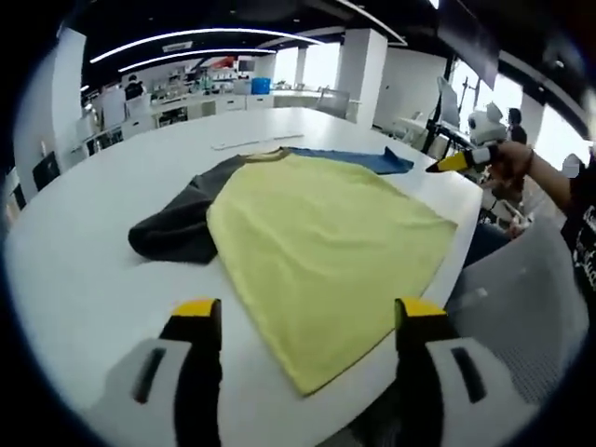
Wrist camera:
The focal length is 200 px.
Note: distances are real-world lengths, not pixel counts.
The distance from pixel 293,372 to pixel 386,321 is 10.4 cm.
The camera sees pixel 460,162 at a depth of 24.1 cm.
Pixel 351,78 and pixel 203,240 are 463.8 cm apart.
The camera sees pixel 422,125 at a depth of 201.1 cm.
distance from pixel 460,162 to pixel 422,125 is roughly 244.8 cm
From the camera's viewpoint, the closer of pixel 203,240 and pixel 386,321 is pixel 386,321.
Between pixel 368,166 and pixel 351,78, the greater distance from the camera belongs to pixel 351,78.
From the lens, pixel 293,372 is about 12.9 cm away.
